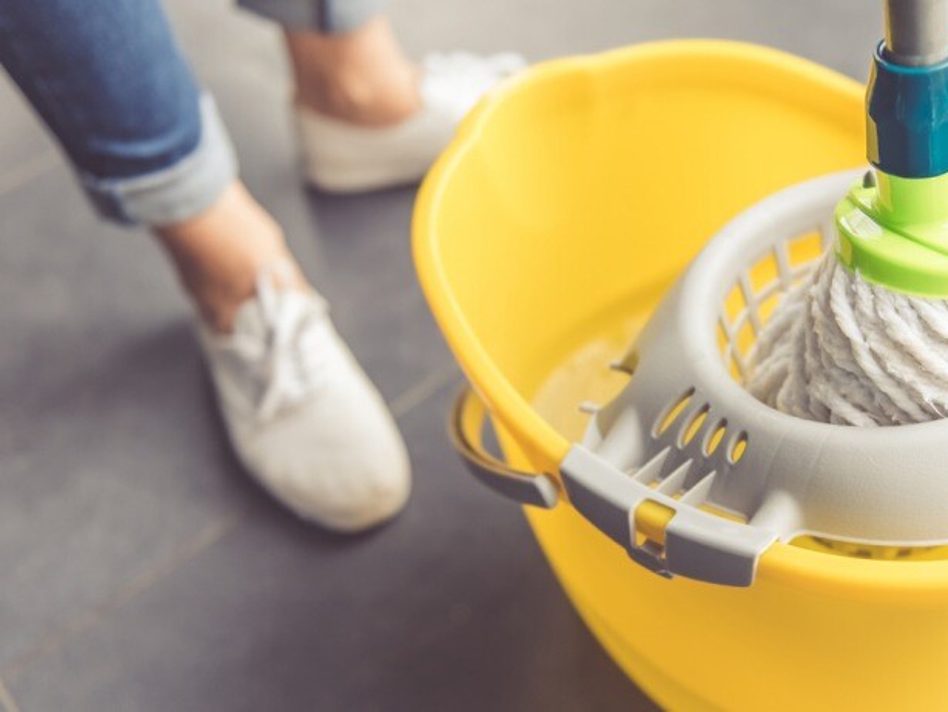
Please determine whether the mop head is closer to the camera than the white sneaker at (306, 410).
Yes.
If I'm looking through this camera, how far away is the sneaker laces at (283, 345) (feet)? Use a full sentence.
Along the camera's viewing axis, the sneaker laces at (283, 345) are 4.6 ft out.
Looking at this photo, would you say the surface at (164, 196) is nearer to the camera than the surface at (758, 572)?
No.
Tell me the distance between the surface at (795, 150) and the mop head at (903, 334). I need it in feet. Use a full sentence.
In the real scene, the surface at (795, 150) and the mop head at (903, 334) are separated by 0.9 ft, point to point.
